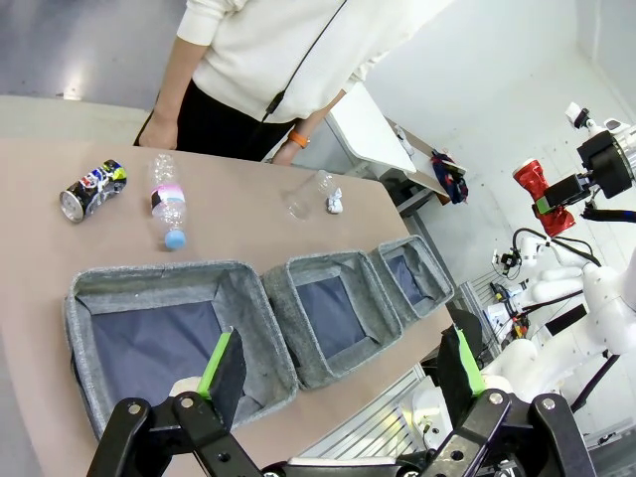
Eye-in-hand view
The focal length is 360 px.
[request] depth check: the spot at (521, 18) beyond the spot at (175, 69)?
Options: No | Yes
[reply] Yes
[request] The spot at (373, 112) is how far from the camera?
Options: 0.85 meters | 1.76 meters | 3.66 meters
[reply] 1.76 meters
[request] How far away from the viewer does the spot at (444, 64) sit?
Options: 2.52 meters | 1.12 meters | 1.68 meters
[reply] 2.52 meters
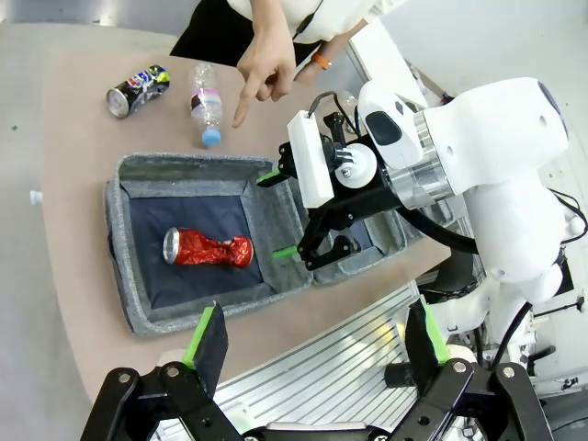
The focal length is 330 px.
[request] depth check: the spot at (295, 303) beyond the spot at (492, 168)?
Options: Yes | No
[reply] Yes
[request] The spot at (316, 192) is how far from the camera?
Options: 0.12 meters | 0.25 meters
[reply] 0.25 meters
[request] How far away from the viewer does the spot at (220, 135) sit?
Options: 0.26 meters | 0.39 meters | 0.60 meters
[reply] 0.60 meters
